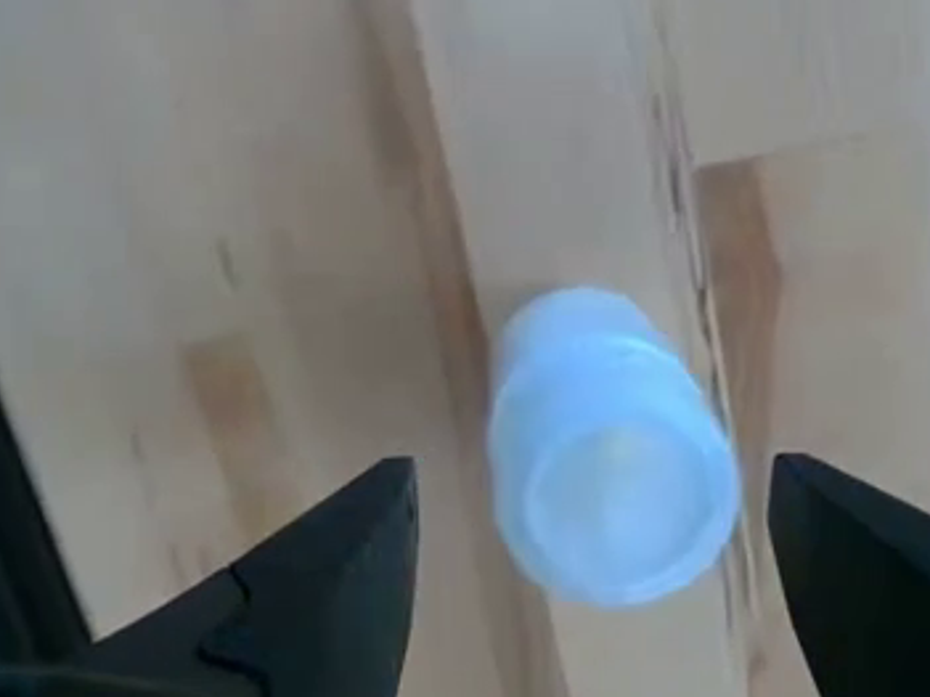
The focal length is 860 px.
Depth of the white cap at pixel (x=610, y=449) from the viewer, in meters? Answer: It's 0.104 m away.
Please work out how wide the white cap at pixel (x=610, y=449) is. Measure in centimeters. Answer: Close to 3.1 cm.
